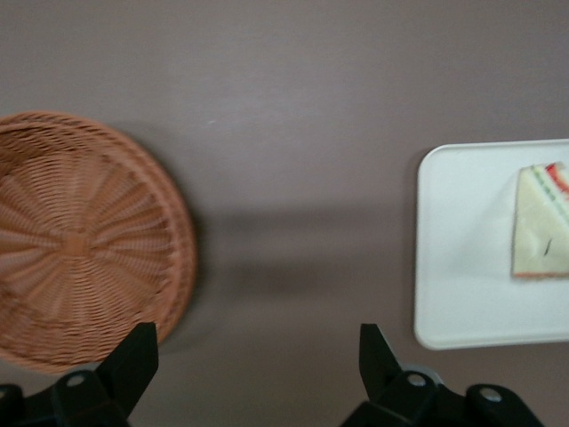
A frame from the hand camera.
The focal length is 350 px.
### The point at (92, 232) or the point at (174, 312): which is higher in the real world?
the point at (174, 312)

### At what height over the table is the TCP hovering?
266 millimetres

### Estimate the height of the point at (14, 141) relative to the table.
40 millimetres

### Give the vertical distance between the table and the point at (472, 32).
0 millimetres

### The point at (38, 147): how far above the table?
23 millimetres

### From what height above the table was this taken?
417 millimetres

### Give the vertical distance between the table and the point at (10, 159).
23 millimetres

